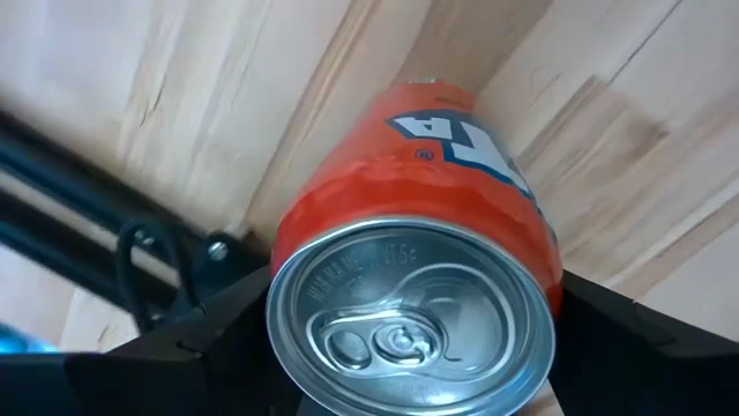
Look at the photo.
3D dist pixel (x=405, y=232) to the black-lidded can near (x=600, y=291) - black-lidded can not visible
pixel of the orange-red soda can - (x=417, y=288)
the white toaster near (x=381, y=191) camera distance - no white toaster in this image
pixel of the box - not in frame
